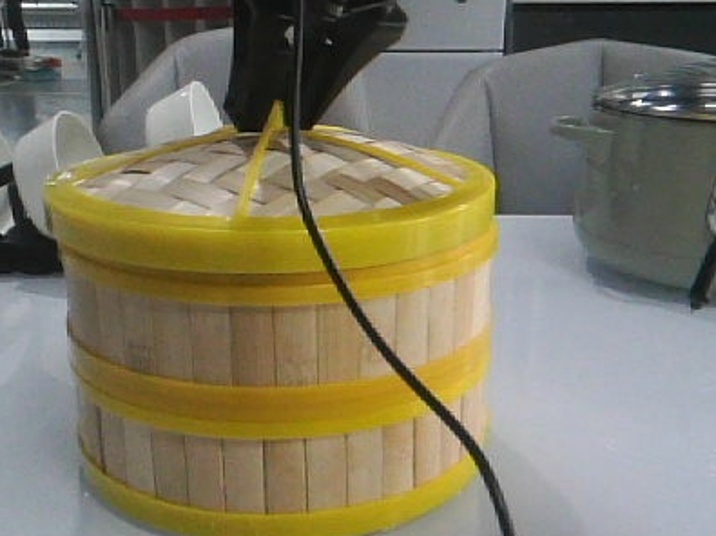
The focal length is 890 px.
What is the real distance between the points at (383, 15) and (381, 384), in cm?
16.5
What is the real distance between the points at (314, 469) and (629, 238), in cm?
41.6
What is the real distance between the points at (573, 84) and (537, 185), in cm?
14.3
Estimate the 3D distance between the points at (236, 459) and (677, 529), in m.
0.21
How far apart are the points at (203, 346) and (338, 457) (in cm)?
7.6
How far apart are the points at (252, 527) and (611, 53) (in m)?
0.95
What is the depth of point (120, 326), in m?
0.38
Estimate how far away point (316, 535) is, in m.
0.40
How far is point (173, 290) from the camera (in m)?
0.36
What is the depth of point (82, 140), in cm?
81.1
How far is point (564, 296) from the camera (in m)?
0.73
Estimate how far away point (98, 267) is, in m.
0.38
